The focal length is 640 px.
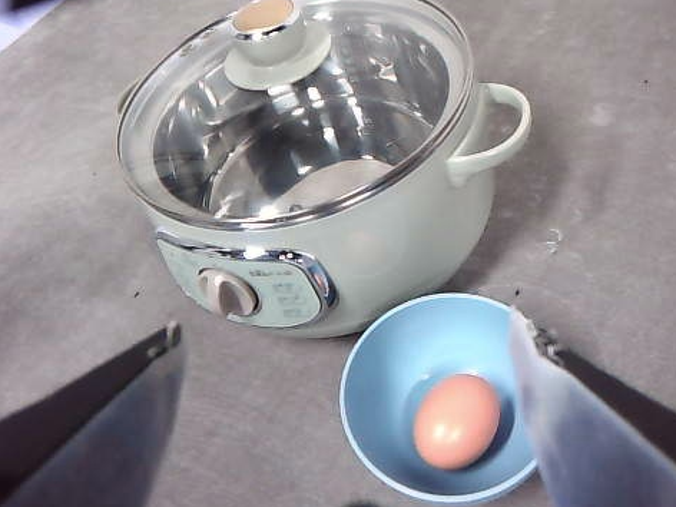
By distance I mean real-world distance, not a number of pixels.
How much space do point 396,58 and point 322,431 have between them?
0.872 ft

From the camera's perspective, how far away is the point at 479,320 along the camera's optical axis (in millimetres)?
388

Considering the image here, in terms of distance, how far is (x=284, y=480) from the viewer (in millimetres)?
402

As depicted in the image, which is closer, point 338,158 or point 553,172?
point 553,172

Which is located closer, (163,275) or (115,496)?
(115,496)

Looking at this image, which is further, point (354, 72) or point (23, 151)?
point (23, 151)

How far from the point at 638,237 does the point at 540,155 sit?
0.11 m

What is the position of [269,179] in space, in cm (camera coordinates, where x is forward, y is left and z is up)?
(51.0, 5.4, 5.9)

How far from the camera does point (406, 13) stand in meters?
0.44

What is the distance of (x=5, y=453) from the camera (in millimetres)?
82

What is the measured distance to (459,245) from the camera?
0.41 m

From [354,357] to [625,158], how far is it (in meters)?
0.27

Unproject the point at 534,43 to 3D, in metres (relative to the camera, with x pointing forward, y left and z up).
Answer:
(0.597, -0.186, 0.198)

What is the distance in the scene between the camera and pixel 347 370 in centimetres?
37.4

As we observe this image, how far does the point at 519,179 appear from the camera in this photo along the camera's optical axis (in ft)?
1.65

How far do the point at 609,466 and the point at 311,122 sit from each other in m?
0.45

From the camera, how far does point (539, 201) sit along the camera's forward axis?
0.48 m

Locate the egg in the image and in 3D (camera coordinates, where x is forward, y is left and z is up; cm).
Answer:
(456, 418), at (35.8, -6.5, -9.0)
